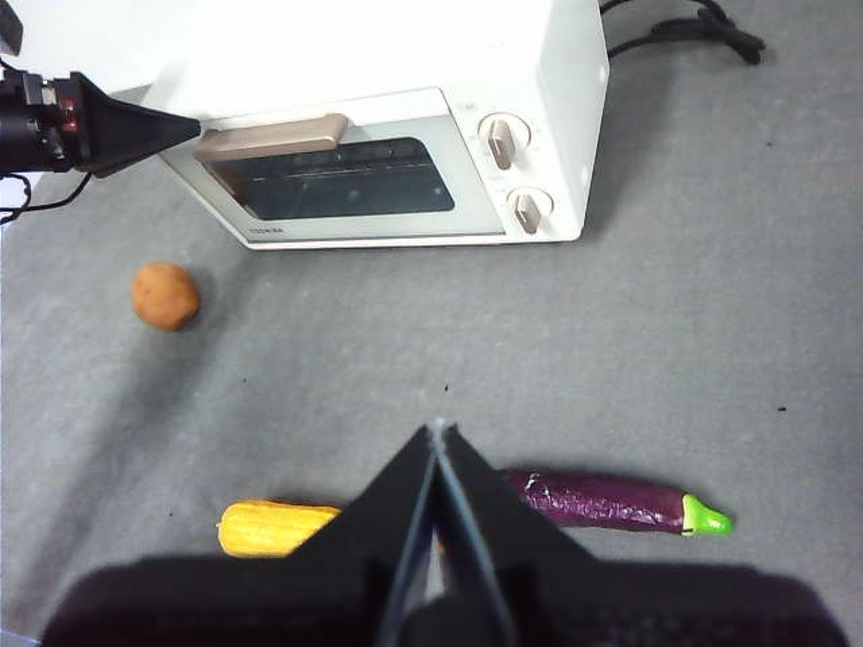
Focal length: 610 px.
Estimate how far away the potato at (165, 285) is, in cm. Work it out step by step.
Actual size: about 7.4 cm
Edge pixels: (165, 262), (165, 329)
Apparent size = 329 - 262 = 67 px
Depth = focal length * actual size / apparent size = 610 * 7.4 / 67 = 67.4 cm
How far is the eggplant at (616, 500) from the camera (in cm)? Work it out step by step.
Actual size: about 3.2 cm
Edge pixels: (614, 527), (618, 476)
Apparent size = sqrt((618 - 614)^2 + (527 - 476)^2) = 51 px
Depth = focal length * actual size / apparent size = 610 * 3.2 / 51 = 38.3 cm
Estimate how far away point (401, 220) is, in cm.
54.9
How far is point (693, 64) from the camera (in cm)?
60.3
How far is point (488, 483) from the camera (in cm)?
10.1
